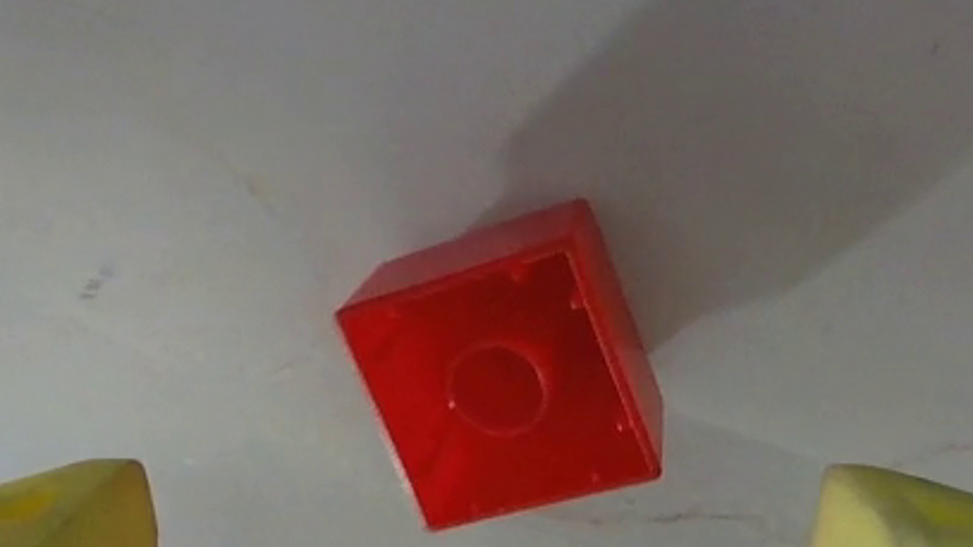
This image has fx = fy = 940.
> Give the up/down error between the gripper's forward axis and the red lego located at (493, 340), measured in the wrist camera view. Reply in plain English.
Approximately 0.4cm up.
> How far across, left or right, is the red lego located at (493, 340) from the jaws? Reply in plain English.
Should be 0.1cm right.
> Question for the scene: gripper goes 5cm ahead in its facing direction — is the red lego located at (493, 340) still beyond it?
nope
